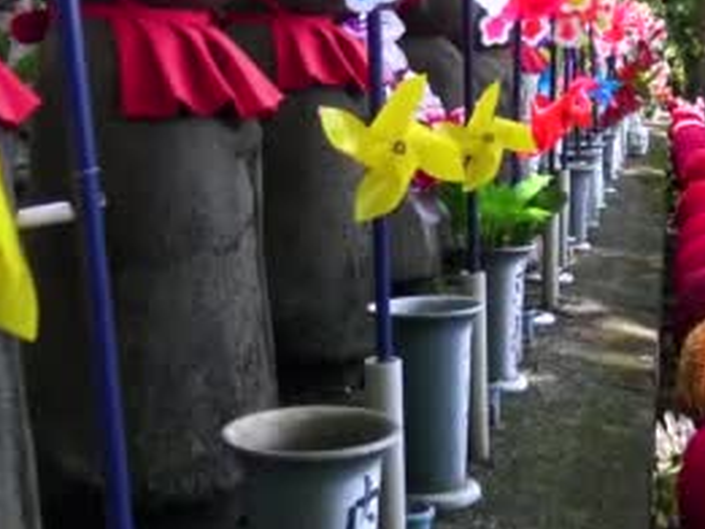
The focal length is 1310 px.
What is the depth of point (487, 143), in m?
2.041
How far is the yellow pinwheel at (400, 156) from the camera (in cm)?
174.0
